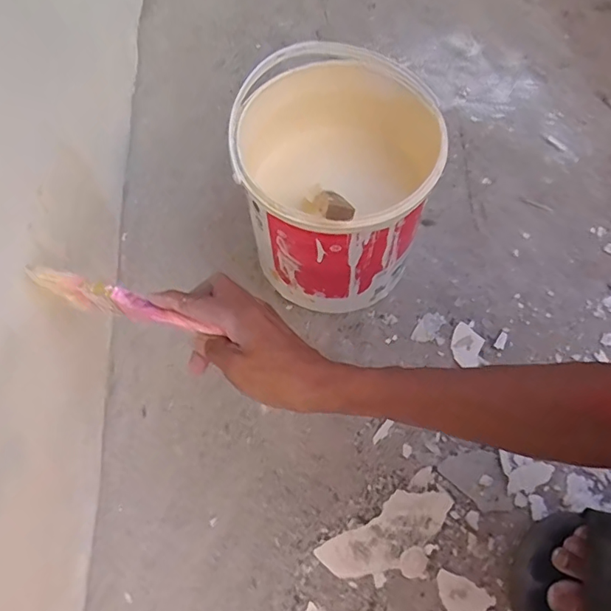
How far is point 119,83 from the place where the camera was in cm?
66.8

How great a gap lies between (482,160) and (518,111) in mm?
98

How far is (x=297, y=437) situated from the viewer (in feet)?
1.771

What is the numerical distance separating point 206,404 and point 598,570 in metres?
0.380

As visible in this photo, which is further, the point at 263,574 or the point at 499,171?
the point at 499,171

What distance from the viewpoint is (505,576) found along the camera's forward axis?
47.4 cm

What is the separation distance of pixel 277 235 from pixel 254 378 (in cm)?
15.0

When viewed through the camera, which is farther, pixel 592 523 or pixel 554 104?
pixel 554 104

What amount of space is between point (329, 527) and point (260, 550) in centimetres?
6.8

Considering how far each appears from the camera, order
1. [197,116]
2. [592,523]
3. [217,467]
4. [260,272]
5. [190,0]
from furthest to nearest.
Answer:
[190,0]
[197,116]
[260,272]
[217,467]
[592,523]

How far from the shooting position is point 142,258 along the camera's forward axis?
0.616 meters

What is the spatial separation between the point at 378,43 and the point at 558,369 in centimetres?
58.6

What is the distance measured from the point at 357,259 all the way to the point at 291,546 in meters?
0.274

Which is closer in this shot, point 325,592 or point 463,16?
point 325,592

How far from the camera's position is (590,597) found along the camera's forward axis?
0.427 metres

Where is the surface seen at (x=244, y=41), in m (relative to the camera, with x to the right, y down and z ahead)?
(-0.089, -0.384, 0.765)

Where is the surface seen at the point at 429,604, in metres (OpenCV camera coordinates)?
(0.110, 0.267, 0.469)

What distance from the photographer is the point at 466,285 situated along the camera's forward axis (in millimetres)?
590

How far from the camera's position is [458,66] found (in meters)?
0.744

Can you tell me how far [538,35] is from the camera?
76.2 centimetres

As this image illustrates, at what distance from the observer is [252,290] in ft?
1.973

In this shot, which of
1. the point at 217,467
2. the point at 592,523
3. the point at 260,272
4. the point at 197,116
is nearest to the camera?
the point at 592,523

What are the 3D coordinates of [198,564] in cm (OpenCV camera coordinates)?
(-9.9, 23.8, 48.4)
